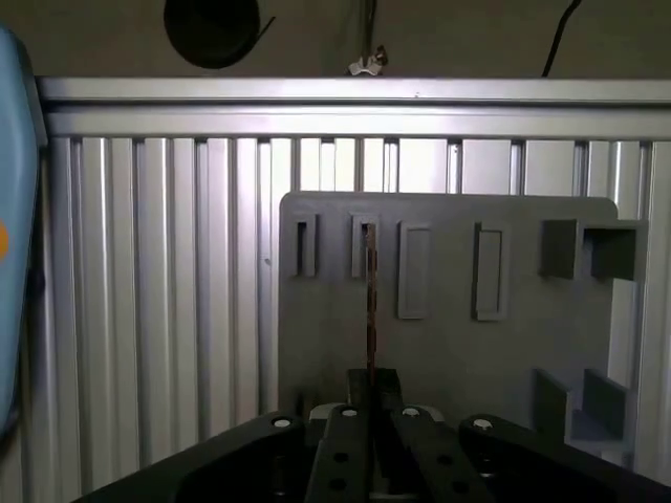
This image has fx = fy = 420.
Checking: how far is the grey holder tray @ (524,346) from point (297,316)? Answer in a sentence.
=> It's about 142 millimetres.
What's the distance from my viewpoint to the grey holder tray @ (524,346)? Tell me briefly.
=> Depth: 255 millimetres.
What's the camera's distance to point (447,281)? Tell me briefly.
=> About 253 millimetres.
